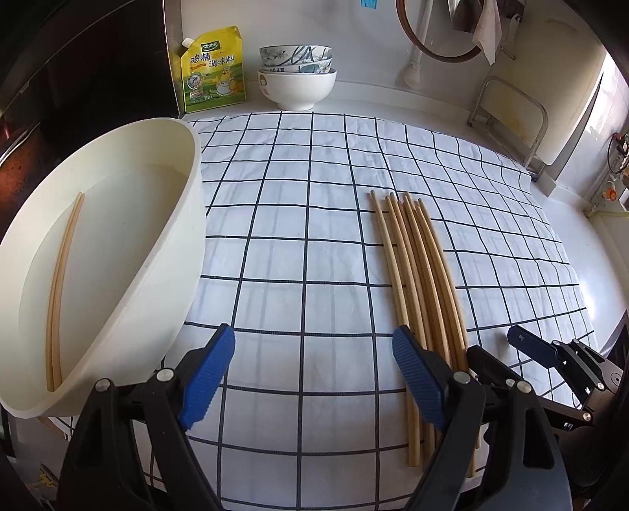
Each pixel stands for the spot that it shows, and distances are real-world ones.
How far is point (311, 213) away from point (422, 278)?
0.356 ft

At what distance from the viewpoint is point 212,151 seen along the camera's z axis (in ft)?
0.87

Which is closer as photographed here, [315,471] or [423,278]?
[315,471]

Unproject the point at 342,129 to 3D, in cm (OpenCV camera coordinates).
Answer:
(4.0, -18.8, 29.9)

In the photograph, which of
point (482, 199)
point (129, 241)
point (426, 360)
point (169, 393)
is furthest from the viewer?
point (482, 199)

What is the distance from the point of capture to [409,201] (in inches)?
8.98

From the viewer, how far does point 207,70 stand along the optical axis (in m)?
0.31

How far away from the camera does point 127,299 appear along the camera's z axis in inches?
2.79

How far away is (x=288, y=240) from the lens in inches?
7.54

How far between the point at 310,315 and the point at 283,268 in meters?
0.04

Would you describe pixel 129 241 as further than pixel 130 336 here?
Yes

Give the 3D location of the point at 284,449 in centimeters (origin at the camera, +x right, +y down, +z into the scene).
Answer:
(-1.7, 10.7, 10.7)

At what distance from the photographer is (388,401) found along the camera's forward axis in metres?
0.13

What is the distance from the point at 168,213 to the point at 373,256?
17.3 centimetres

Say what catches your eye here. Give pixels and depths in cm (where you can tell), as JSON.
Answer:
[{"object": "white oval tub", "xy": [173, 252], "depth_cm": 9.8}, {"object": "metal rack", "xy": [511, 114]}, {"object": "yellow seasoning pouch", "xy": [210, 69], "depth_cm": 31.2}, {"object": "checked cloth", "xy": [299, 220], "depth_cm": 20.4}]

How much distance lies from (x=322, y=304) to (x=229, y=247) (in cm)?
8.7

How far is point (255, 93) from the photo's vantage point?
37.9cm

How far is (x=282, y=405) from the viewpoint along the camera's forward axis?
123mm
